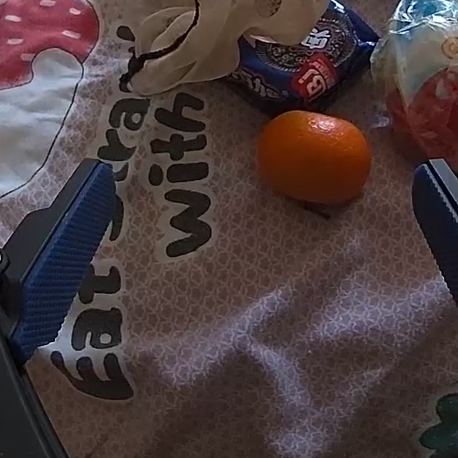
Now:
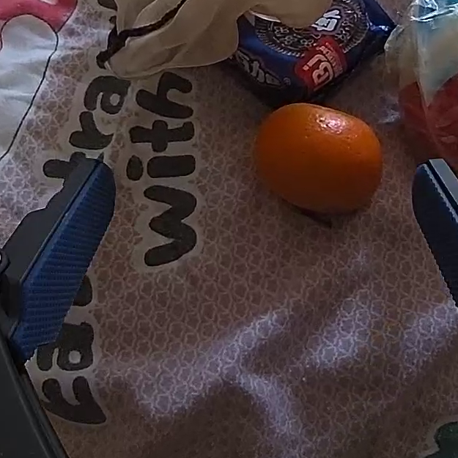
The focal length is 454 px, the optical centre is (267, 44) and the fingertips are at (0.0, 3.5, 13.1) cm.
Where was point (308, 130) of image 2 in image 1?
[301, 131]
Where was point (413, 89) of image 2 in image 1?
[396, 94]
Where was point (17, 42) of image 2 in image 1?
[47, 72]
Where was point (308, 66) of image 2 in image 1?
[302, 79]
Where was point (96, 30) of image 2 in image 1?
[117, 59]
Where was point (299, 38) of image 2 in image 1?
[294, 56]
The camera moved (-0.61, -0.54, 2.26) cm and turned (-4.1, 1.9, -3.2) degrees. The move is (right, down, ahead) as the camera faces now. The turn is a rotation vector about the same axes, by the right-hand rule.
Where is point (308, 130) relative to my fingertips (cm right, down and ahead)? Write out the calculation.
Match in image 1: (301, 131)
Lens distortion: small
With the camera's turn undone = (301, 131) rotated by (4.1, -1.9, 3.2) degrees = (282, 99)
Disparity in y = 99 − 130 = -31 px
Pixels from centre = 99 − 44 = 55 px
Depth = (focal length × move down − pixels from centre × move ahead) ÷ disparity = (454 × (-0.54) − 55 × 2.26) ÷ (-31) = (-245.16 − 124.3) ÷ (-31) = -369.46 ÷ (-31) = 11.9 cm
Right of the camera = (x − centre x) × depth ÷ focal length = (308 − 267) × 11.9 ÷ 454 = 1.1 cm
Down from the camera = (y − centre y) × depth ÷ focal length = (130 − 44) × 11.9 ÷ 454 = 2.3 cm
From the fingertips = (right, down, depth) − fingertips = (1.1, 2.3, 11.9) − (0.0, 3.5, 13.1) = (1.1, -1.2, -1.2) cm
Is that point where the fingertips would close? maybe
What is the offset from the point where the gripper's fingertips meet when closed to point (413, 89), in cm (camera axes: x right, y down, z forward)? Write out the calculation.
Match in image 1: (396, 94)
Lens distortion: small
With the camera's turn undone = (396, 94) rotated by (4.1, -1.9, 3.2) degrees = (377, 68)
Disparity in x = 377 − 413 = -36 px
Pixels from centre = 377 − 267 = 110 px
Depth = (focal length × move right − pixels from centre × move ahead) ÷ disparity = (454 × (-0.61) − 110 × 2.26) ÷ (-36) = (-276.94 − 248.6) ÷ (-36) = -525.54 ÷ (-36) = 14.6 cm
Right of the camera ≈ 4.9 cm
Down from the camera ≈ 1.5 cm
From the fingertips = (right, down, depth) − fingertips = (4.9, 1.5, 14.6) − (0.0, 3.5, 13.1) = (4.9, -2.0, 1.5) cm
Is that point where the fingertips would close? no
